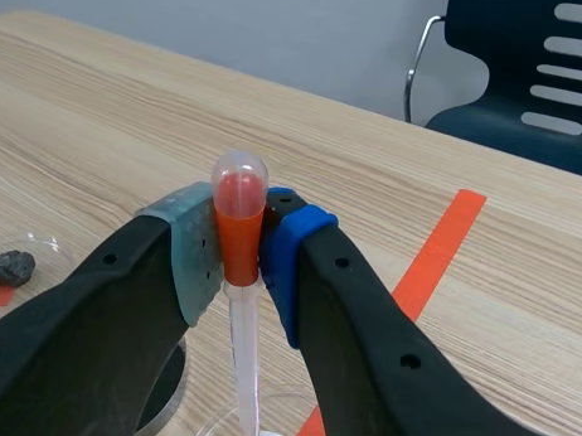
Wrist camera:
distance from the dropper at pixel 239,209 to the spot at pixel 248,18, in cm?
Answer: 93.6 centimeters
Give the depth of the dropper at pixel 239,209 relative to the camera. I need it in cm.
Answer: The depth is 10.1 centimeters.
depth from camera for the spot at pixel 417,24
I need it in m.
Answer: The depth is 0.933 meters.
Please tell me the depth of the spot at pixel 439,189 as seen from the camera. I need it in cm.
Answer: Close to 36.2 centimeters.
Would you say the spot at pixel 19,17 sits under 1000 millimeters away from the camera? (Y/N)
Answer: Y
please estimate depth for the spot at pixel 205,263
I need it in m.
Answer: The depth is 0.108 meters.
